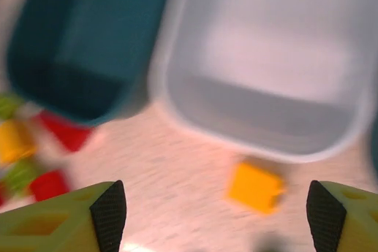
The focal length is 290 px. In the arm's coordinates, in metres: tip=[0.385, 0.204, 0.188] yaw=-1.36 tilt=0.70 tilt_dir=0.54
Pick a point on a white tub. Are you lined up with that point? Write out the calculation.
White tub: pixel (262, 112)
Going straight down, the gripper lands at: (266, 163)
Error right in the picture ~ -0.002 m
Error up in the picture ~ 0.047 m
Picture right, in the arm's axes = (cos(yaw), sin(yaw)) = (cos(-1.36), sin(-1.36)) = (0.209, -0.978)
Picture up, in the arm's axes = (-sin(yaw), cos(yaw)) = (0.978, 0.209)
Move = error right * picture right + error up * picture up = -0.002 * (0.209, -0.978) + 0.047 * (0.978, 0.209) = (0.046, 0.012) m
Goal = tip + move = (0.385, 0.204) + (0.046, 0.012) = (0.431, 0.216) m
Length of the move = sqrt(0.046**2 + 0.012**2) = 0.048 m
Lined up (within 0.02 m)? 0.048 >= 0.02, so no
